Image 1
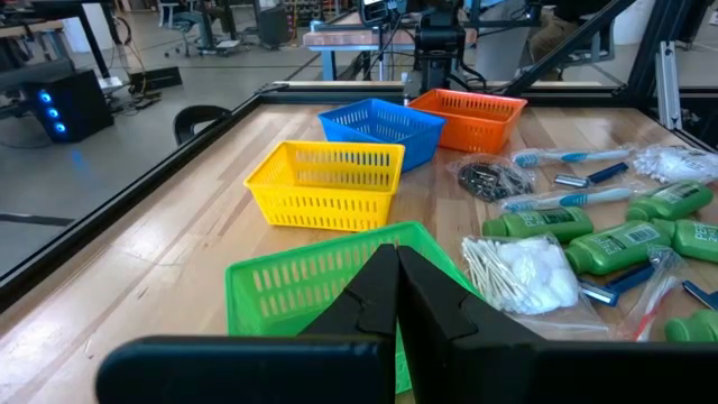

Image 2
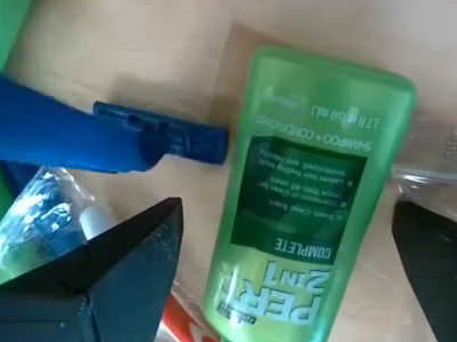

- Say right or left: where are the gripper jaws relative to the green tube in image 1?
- left
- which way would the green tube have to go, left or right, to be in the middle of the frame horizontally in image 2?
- left
